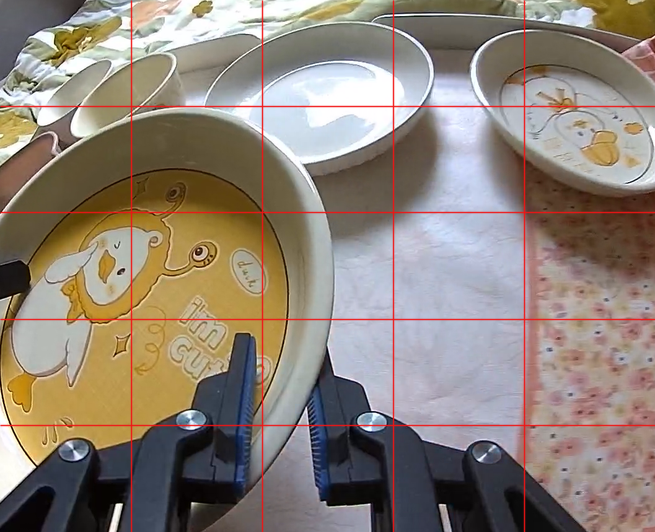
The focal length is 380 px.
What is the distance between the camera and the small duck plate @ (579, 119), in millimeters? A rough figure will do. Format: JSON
{"estimate_mm": 230}
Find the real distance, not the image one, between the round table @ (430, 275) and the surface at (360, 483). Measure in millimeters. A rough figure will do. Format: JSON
{"estimate_mm": 150}
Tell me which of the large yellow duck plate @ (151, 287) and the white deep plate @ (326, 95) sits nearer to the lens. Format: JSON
{"estimate": "large yellow duck plate"}
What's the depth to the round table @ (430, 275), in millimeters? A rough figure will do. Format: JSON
{"estimate_mm": 206}
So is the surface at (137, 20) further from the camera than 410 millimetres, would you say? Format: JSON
{"estimate": true}
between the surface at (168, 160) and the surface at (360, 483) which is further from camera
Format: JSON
{"estimate": "surface at (168, 160)"}
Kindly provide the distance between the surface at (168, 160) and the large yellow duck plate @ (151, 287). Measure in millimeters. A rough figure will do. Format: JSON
{"estimate_mm": 69}
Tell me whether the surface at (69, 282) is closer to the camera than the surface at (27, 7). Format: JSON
{"estimate": true}
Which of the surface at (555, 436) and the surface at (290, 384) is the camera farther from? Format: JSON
{"estimate": "surface at (555, 436)"}
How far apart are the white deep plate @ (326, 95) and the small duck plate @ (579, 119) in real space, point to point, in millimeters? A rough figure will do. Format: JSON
{"estimate_mm": 210}
